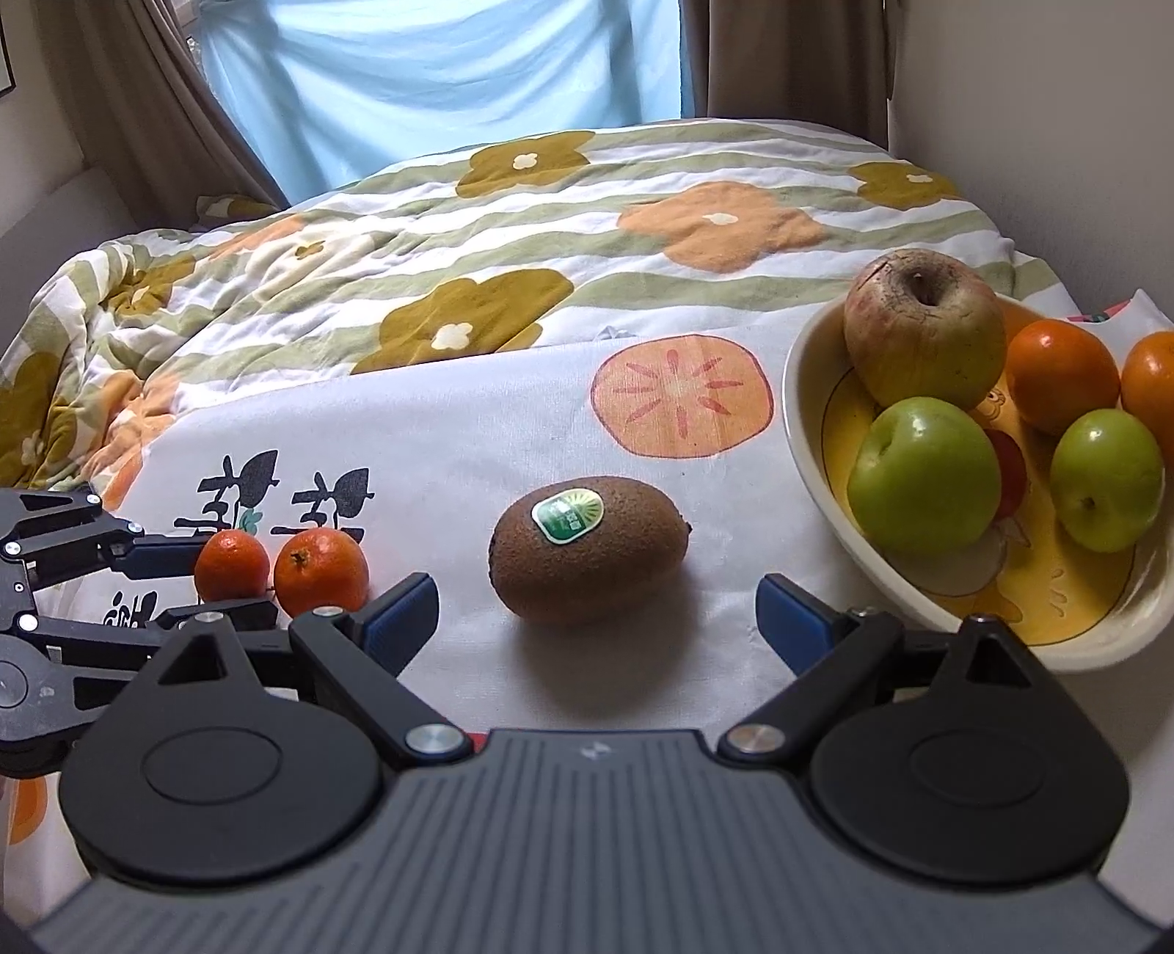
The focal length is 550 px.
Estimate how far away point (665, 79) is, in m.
1.213
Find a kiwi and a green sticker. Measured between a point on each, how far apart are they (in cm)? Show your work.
Kiwi: pixel (572, 561), depth: about 15.9 cm
Green sticker: pixel (569, 514), depth: about 16.5 cm
Gap across the image: about 1.3 cm
Depth gap = 16.5 - 15.9 = 0.6 cm
Total distance = sqrt(gap across the image^2 + depth gap^2) = sqrt(1.3^2 + 0.6^2) = 1.4 cm
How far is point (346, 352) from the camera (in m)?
0.663
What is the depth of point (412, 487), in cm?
23.1
